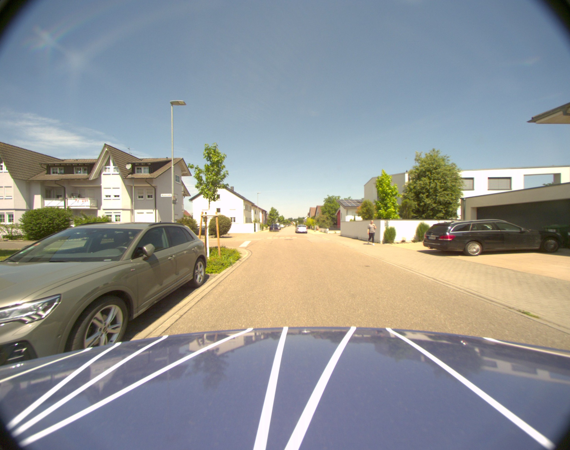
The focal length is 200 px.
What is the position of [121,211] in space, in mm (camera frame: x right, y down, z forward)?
(-19071, -1807, 23223)

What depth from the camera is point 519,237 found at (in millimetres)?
8258

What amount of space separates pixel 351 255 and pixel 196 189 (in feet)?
25.3

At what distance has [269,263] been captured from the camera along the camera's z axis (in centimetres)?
838

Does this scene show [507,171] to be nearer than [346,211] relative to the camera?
Yes

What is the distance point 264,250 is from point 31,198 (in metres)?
30.1

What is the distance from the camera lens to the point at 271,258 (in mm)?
9583

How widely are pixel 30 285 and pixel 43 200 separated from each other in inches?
1297

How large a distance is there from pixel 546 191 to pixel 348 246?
389 inches

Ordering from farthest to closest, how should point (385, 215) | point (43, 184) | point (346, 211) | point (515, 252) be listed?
point (346, 211)
point (43, 184)
point (385, 215)
point (515, 252)

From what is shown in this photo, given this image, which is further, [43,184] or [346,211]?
[346,211]

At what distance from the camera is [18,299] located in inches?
73.5

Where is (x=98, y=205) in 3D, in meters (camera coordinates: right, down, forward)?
(-22.61, -2.64, 24.12)

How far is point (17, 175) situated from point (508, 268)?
39931 mm

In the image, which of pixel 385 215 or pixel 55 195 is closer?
pixel 385 215

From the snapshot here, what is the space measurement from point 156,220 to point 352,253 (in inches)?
917

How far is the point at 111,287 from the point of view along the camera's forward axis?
7.98 ft

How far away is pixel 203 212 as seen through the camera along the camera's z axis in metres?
41.3

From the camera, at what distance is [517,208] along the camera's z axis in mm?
11386

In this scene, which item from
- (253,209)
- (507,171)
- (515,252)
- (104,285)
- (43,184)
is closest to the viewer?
(104,285)

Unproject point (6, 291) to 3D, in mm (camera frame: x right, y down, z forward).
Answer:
(-2787, 640, 1991)

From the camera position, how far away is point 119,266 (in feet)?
9.05

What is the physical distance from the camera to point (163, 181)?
25.3 meters
